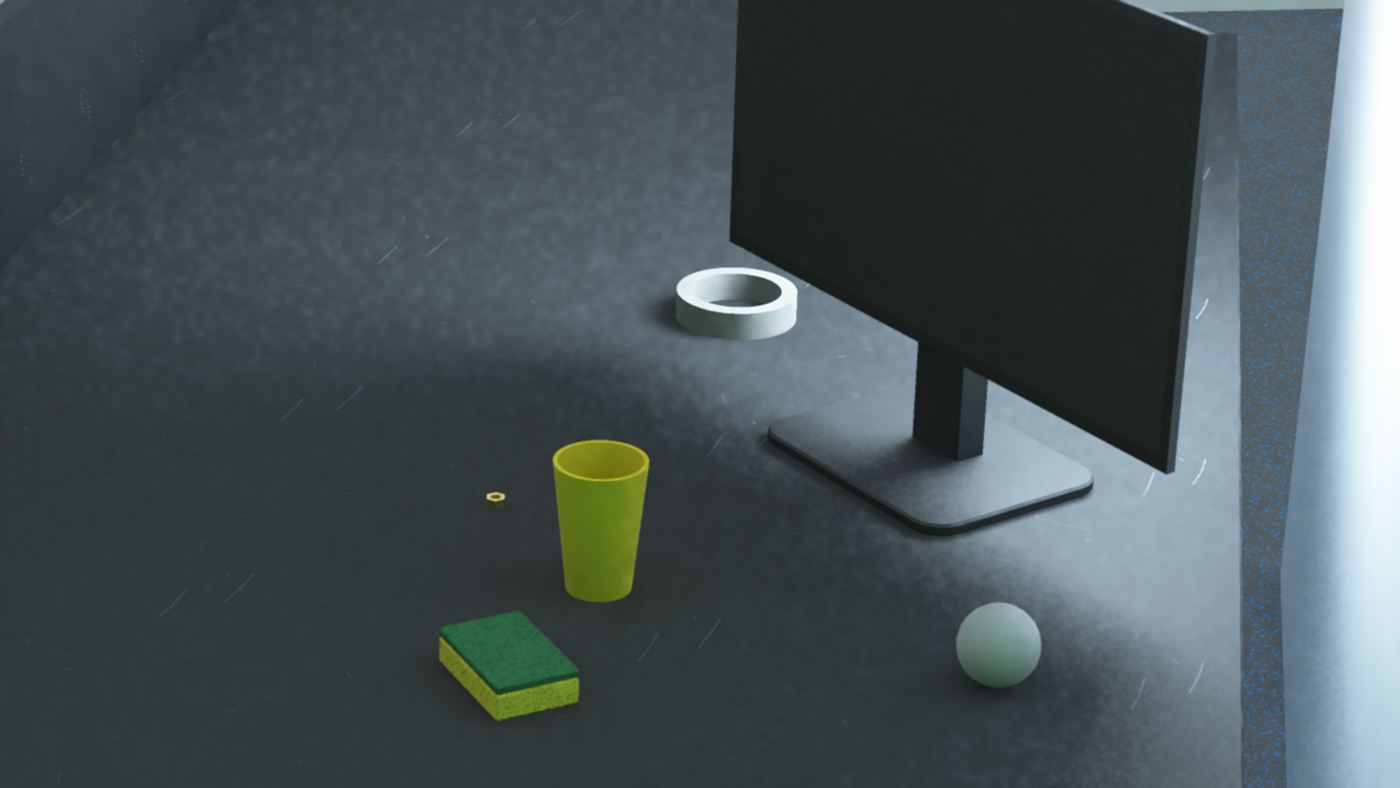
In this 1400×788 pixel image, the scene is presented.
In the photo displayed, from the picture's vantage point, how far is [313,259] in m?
2.964

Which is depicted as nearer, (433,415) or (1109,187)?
(1109,187)

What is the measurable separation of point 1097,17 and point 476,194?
35.94 inches

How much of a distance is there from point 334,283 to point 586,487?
0.632 meters

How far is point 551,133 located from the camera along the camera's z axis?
10.754 feet

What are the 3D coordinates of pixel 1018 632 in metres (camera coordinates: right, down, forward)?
(0.211, 0.158, 2.271)

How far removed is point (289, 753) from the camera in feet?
7.189

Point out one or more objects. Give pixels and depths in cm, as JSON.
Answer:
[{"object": "cup", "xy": [599, 516], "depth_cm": 236.1}, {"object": "nut", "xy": [495, 500], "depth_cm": 252.4}]

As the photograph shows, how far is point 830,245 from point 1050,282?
0.853ft

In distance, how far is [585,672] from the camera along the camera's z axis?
2.302 m

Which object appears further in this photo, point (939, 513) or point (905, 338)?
point (905, 338)

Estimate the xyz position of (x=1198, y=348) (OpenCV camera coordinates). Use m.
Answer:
(0.414, -0.038, 2.845)

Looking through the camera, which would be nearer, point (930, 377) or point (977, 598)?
point (977, 598)

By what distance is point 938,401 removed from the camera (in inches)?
102.57

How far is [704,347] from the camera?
2814 mm

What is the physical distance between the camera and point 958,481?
257.1 centimetres

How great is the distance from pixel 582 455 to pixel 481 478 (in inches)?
7.43

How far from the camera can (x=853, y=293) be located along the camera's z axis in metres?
2.648
